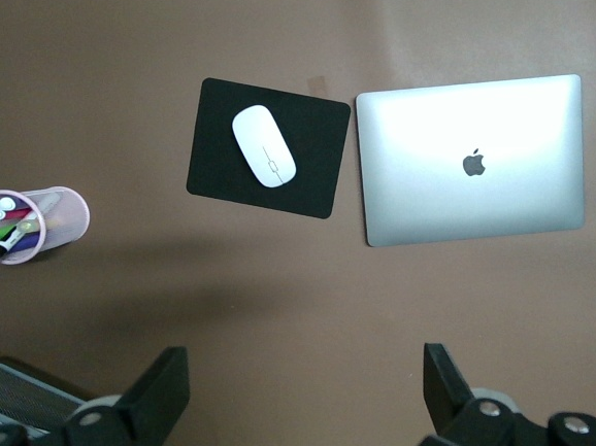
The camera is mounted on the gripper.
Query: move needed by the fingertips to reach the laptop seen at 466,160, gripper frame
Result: right by 19.0 centimeters, up by 8.7 centimeters, forward by 38.5 centimeters
